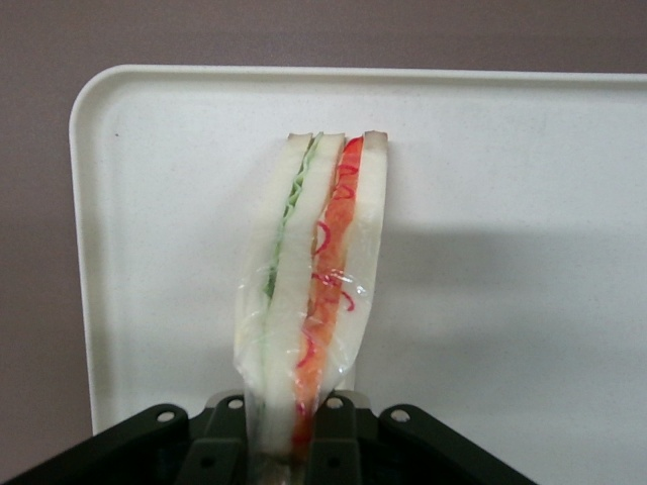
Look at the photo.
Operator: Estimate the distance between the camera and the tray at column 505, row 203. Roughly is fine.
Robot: 20 cm
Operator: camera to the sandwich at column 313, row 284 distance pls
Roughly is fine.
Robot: 14 cm
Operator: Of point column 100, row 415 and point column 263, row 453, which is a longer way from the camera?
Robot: point column 100, row 415
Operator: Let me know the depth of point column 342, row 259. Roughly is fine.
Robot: 14 cm
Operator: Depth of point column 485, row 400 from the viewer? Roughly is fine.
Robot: 22 cm
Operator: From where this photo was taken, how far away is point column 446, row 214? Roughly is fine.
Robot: 20 cm
